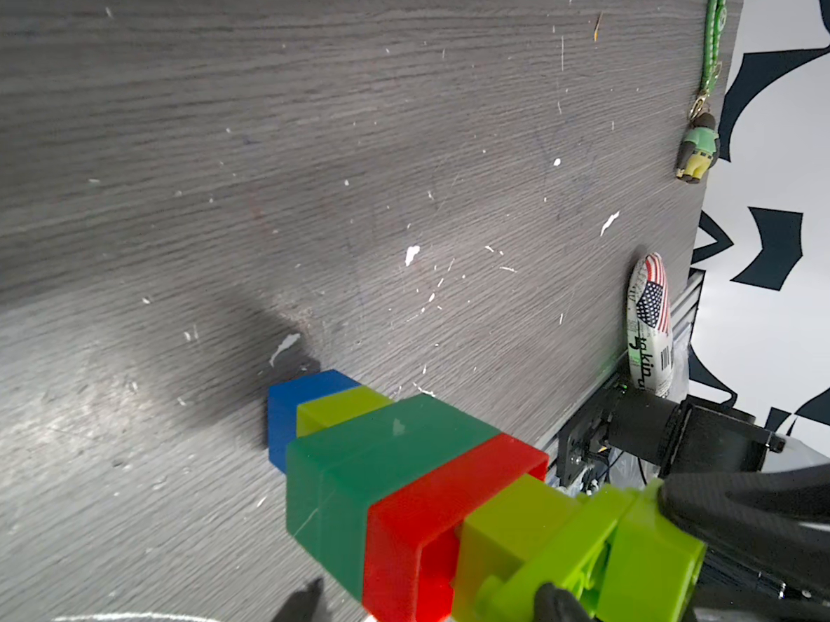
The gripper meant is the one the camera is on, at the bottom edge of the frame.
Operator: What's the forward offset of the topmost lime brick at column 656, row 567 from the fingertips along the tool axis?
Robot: 2.2 cm
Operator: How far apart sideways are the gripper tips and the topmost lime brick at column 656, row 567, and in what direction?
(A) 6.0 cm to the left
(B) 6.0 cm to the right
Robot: (B)
